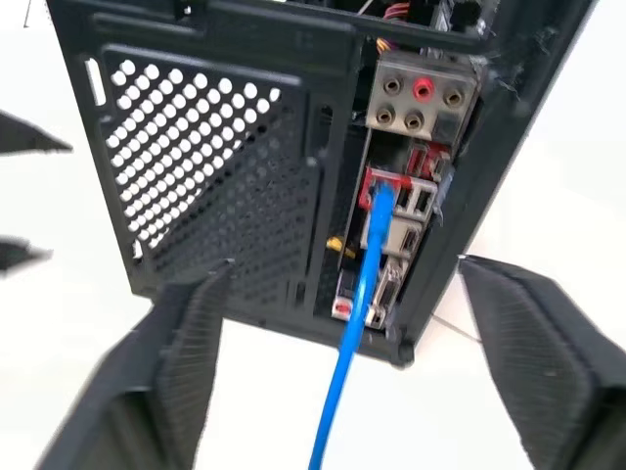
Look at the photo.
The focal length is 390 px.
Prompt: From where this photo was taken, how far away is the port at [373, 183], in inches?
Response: roughly 6.6 in

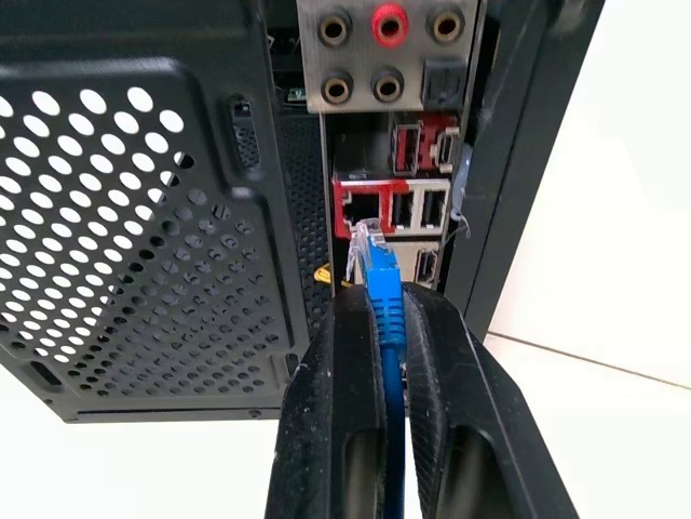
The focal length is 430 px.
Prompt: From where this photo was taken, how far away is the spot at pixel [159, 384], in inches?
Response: roughly 7.2 in

